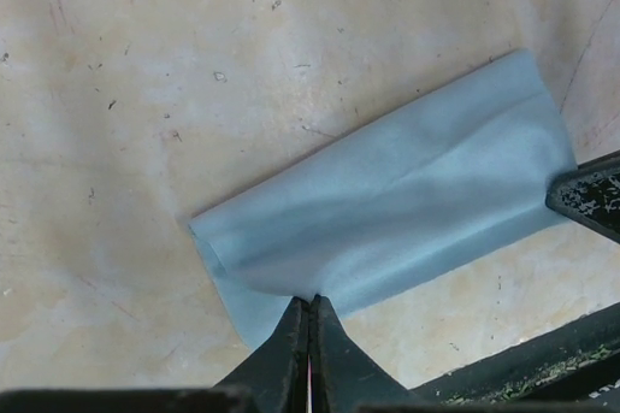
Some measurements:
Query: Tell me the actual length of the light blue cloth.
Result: 0.138 m.
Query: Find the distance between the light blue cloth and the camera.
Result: 0.165 m.
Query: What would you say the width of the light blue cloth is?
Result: 0.058 m.
